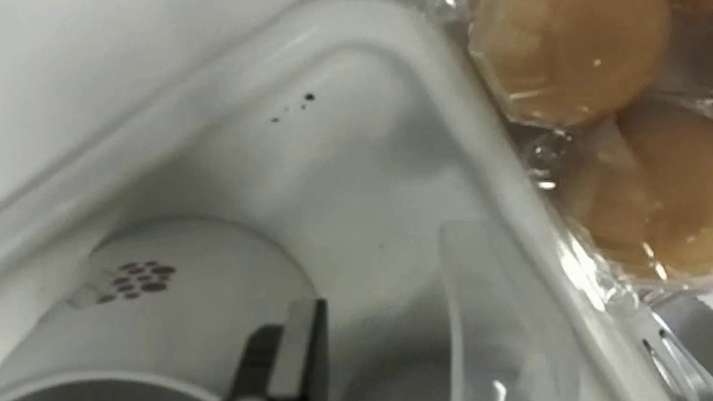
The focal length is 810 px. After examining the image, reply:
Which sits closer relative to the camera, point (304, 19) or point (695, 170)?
point (695, 170)

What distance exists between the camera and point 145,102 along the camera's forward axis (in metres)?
0.231

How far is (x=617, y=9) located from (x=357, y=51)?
0.249ft

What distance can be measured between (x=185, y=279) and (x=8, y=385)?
0.050m

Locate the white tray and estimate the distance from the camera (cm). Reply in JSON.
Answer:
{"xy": [478, 159], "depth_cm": 21.3}

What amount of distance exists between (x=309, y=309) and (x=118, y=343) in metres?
0.042

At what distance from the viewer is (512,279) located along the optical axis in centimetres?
24.7

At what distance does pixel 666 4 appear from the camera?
17.6cm

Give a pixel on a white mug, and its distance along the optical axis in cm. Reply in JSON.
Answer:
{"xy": [170, 309], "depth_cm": 17.7}

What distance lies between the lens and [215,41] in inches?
8.97

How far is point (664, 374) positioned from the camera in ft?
0.836

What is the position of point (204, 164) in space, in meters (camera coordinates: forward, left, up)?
(0.234, 0.043, 0.010)

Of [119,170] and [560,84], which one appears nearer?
[560,84]

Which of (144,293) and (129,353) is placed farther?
(144,293)

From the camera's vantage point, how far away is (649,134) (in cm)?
18.5

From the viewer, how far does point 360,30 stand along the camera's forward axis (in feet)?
0.663

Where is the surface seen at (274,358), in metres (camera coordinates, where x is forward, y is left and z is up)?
(0.135, 0.014, -0.027)

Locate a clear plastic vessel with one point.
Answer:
(515, 337)

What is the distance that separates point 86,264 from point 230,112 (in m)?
0.063

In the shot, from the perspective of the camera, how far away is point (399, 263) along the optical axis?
0.245 m
